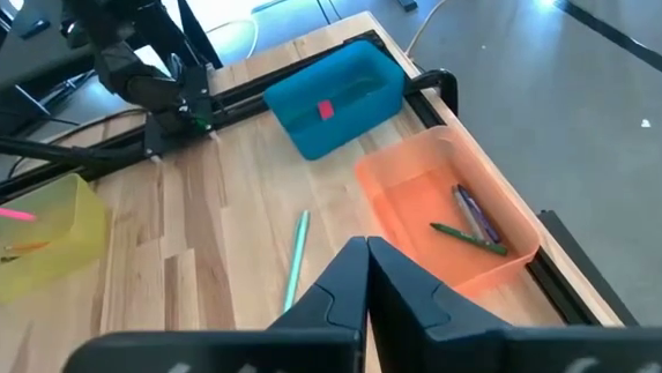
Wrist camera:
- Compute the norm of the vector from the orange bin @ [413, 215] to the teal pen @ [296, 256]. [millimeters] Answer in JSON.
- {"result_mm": 152}
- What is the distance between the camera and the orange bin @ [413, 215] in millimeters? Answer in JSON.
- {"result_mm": 461}
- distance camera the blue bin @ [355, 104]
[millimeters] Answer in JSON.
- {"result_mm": 518}
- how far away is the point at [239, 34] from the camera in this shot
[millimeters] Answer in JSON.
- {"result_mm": 2620}
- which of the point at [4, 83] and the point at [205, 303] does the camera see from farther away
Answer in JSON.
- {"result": "point at [4, 83]"}
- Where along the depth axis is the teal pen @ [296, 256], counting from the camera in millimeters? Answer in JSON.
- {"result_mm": 460}
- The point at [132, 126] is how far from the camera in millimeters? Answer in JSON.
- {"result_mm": 715}
